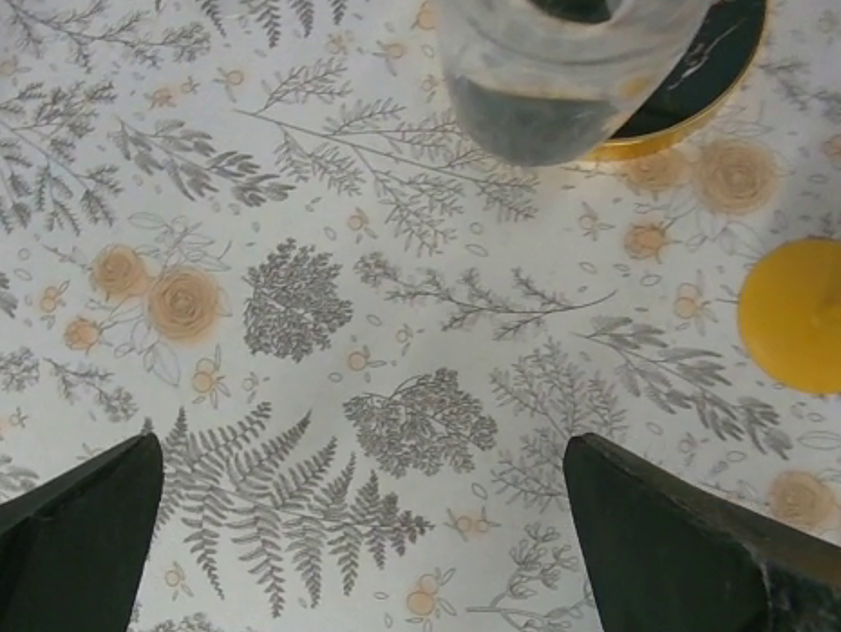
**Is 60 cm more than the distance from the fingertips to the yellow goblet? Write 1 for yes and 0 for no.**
1

